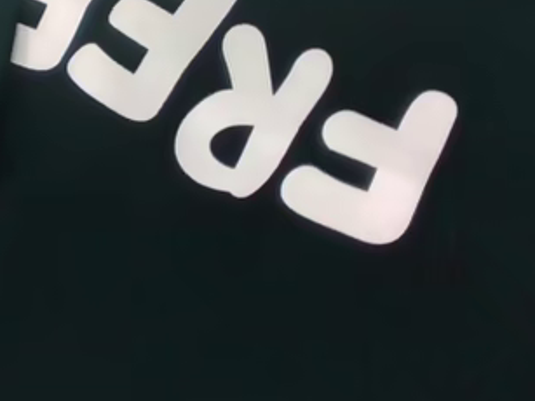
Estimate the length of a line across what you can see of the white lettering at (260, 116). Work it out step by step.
Actual size ≈ 2.7 cm
Edge pixels: (213, 93), (296, 134)
Size in the image = √((296 - 213)² + (134 - 93)²) = 93 px
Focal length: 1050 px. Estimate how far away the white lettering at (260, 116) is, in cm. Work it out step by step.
Distance = focal length · actual size / size in the image = 1050 · 2.7 / 93 = 30.5 cm
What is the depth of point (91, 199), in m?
0.300
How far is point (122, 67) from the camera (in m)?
0.317
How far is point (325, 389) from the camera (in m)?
0.259
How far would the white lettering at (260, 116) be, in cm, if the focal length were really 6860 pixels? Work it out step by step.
Distance = focal length · actual size / size in the image = 6860 · 2.7 / 93 = 199.2 cm
